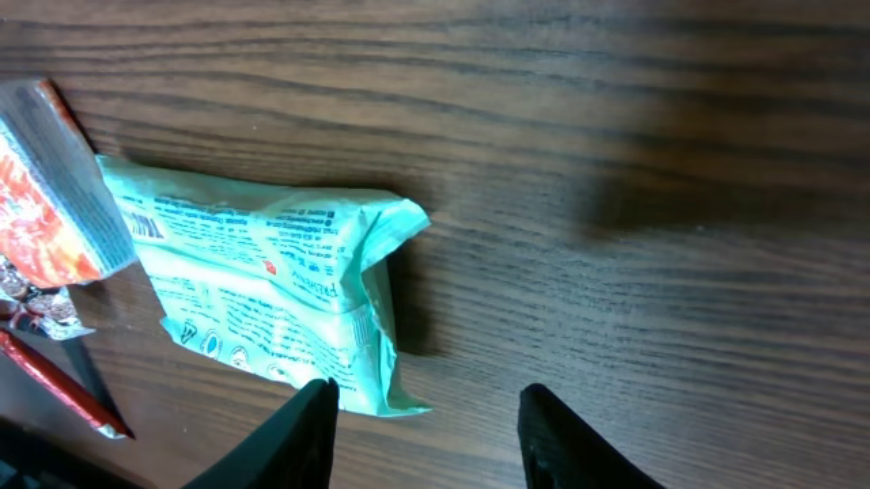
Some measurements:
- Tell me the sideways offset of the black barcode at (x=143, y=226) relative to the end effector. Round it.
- Approximately 10 centimetres left.
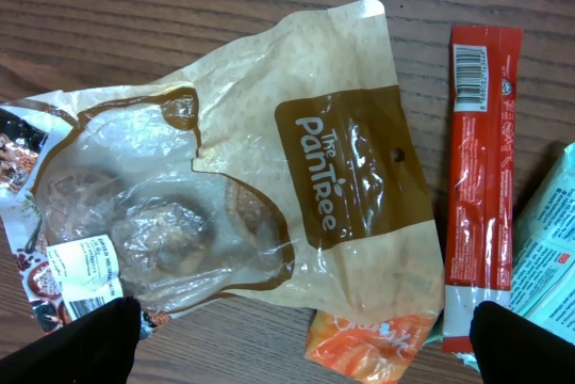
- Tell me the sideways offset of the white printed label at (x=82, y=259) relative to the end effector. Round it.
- Approximately 12 centimetres left.
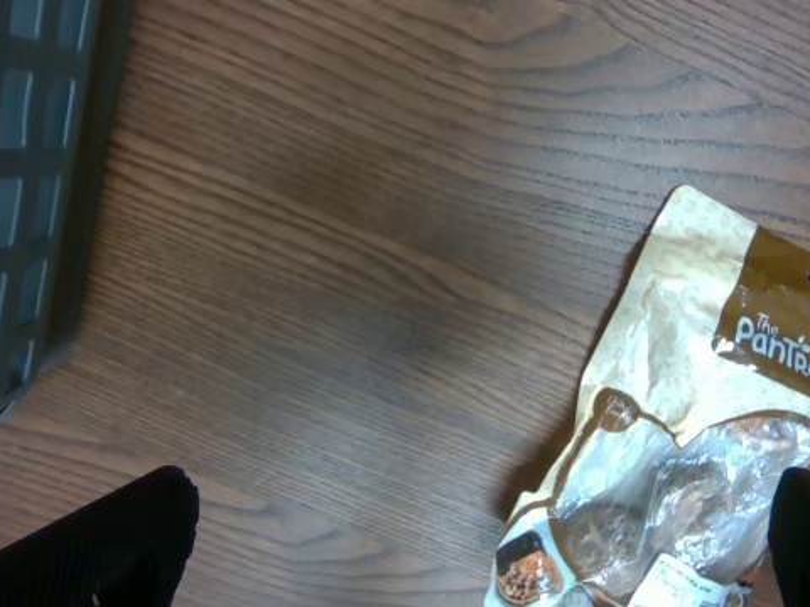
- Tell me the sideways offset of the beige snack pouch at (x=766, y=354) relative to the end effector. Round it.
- Approximately 13 centimetres right.
